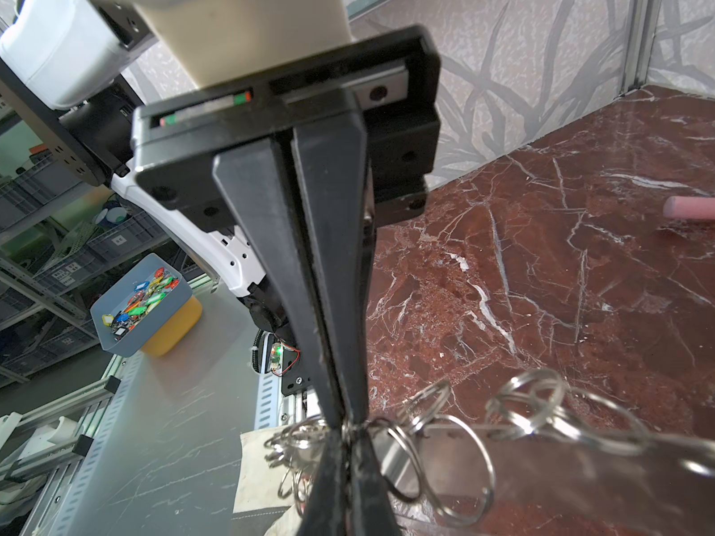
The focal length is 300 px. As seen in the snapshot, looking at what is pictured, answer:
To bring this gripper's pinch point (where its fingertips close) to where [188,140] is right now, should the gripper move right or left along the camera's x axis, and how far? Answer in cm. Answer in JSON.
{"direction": "left", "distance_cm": 4.5}

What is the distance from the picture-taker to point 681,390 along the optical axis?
295 mm

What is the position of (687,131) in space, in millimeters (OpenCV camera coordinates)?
(510, -197, 494)

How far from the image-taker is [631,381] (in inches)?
12.33

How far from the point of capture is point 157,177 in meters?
0.09

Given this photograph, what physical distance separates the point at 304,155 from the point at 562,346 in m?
0.39

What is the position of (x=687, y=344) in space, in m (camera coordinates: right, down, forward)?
(0.330, 0.071, 0.316)

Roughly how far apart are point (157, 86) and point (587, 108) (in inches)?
35.33

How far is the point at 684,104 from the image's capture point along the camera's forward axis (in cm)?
53.8

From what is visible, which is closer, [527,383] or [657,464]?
[657,464]

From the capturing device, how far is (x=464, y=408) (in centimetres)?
35.4

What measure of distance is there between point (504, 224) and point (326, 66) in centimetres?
49.5

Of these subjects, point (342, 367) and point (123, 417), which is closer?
point (342, 367)

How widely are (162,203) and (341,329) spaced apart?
0.07 metres

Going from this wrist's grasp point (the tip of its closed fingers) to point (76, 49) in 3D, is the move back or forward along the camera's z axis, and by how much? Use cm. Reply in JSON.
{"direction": "forward", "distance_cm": 10.1}

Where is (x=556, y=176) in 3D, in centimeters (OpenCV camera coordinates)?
(34.5, -14.9, 54.2)

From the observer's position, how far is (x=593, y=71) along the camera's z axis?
0.65 m

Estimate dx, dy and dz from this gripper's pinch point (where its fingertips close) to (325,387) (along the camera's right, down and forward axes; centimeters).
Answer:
(-0.4, -2.1, -1.2)

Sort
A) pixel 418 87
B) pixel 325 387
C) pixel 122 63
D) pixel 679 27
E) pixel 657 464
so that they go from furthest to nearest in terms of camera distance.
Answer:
pixel 679 27
pixel 657 464
pixel 122 63
pixel 418 87
pixel 325 387

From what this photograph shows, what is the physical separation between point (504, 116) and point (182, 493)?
2.868 ft

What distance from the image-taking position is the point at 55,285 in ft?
6.61

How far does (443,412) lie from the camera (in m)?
0.36

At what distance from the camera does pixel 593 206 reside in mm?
470

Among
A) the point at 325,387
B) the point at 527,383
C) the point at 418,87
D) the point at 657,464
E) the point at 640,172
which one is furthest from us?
the point at 640,172

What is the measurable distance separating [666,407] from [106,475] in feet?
2.50

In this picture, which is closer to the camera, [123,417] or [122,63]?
[122,63]

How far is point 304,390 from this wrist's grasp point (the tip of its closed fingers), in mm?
382
